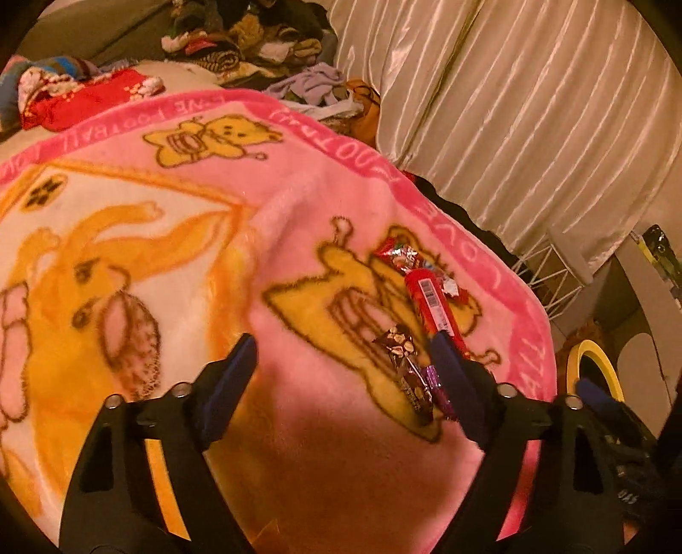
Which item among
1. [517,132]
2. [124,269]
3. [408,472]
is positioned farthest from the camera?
[517,132]

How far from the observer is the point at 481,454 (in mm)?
148

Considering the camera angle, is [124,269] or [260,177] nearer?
[124,269]

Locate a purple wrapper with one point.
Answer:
(439, 386)

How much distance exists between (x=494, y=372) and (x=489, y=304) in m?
0.10

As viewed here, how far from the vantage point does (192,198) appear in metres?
0.23

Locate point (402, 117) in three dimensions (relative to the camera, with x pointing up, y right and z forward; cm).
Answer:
(79.2, 31.7, 116.1)

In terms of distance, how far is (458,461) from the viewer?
0.14m

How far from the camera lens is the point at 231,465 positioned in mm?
103

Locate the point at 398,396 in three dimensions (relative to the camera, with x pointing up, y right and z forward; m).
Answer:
(-0.089, 0.041, 0.170)

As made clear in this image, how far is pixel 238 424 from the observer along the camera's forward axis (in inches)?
4.65

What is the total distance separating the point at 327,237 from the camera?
0.824 feet

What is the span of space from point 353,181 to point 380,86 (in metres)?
1.22

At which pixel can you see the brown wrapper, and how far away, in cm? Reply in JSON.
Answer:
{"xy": [407, 367], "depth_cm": 18.8}

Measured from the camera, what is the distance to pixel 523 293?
31.7 centimetres

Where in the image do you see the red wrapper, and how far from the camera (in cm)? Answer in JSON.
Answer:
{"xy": [433, 301], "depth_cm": 21.1}

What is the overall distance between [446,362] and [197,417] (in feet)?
0.30

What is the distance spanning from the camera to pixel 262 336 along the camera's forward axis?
158 mm

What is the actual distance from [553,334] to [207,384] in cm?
171.2

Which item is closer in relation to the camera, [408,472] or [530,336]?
[408,472]

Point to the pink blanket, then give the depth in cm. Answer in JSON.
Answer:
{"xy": [299, 222], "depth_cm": 24.7}
